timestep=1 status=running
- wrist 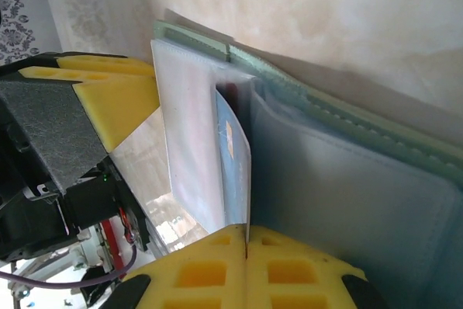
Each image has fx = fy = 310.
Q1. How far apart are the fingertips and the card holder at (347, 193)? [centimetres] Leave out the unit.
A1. 3.5

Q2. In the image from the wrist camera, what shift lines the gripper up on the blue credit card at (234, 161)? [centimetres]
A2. left 0.5 and up 1.4

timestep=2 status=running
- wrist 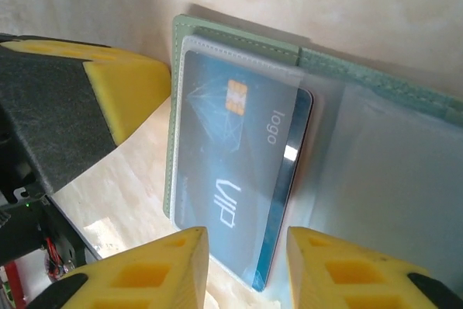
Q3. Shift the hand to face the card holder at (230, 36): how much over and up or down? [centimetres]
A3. left 0.6 and up 5.3

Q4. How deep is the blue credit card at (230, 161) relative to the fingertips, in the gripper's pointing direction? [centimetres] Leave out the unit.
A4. 2.9

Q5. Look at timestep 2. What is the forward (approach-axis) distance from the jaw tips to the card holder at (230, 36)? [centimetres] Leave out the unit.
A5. 4.7

